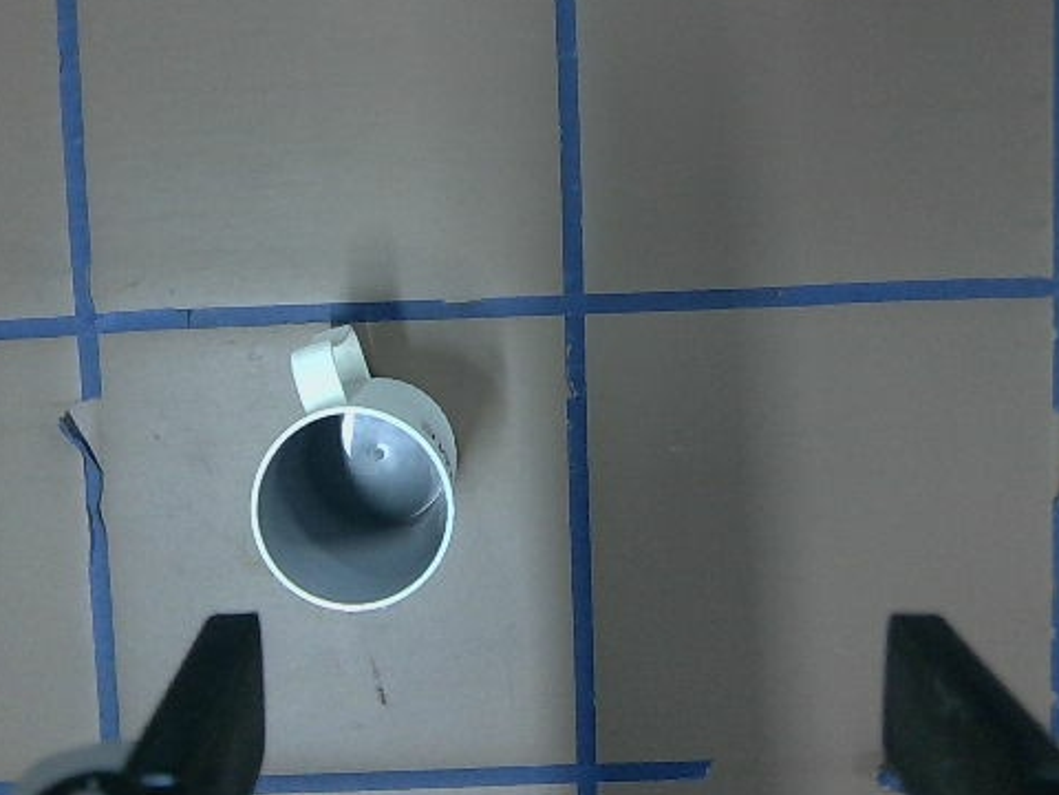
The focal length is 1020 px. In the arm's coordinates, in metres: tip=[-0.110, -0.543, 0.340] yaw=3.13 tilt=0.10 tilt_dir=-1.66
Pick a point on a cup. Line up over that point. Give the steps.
Cup: at (351, 497)
Where the gripper would land: (513, 376)
Offset right in the image ≈ -0.081 m
Offset up in the image ≈ -0.058 m
Image right, in the arm's axes = (cos(yaw), sin(yaw)) = (cos(3.13), sin(3.13)) = (-1.000, 0.012)
Image up, in the arm's axes = (-sin(yaw), cos(yaw)) = (-0.012, -1.000)
Move = offset right · image right + offset up · image up = -0.081 · (-1.000, 0.012) + (-0.058) · (-0.012, -1.000) = (0.082, 0.057) m
Target = tip + move = (-0.110, -0.543) + (0.082, 0.057) = (-0.028, -0.486) m
Distance to move = √(0.082² + 0.057²) = 0.100 m
Lined up before moving (within 0.02 m)? 0.100 ≥ 0.02, so no
